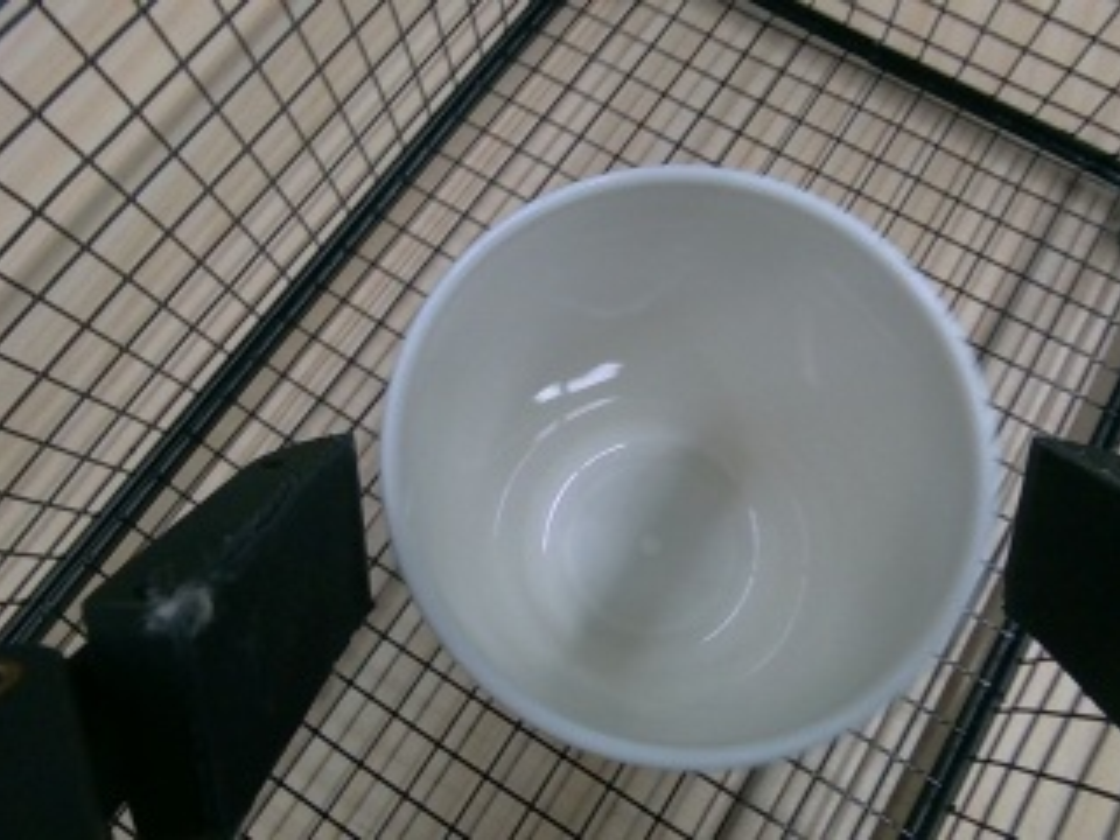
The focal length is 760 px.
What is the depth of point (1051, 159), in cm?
22.6
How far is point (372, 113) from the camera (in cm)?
22.7
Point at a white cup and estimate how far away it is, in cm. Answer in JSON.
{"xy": [684, 586], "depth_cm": 17.9}
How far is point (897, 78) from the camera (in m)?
0.235
